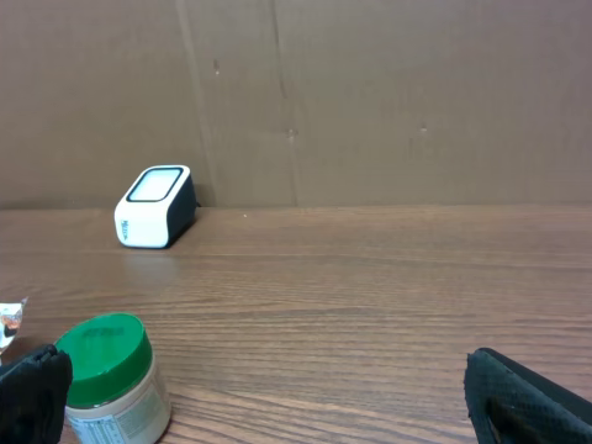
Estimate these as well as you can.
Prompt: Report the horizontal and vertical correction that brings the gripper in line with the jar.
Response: 0.103 meters left and 0.149 meters down

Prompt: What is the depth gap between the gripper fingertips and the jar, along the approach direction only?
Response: 0.113 meters

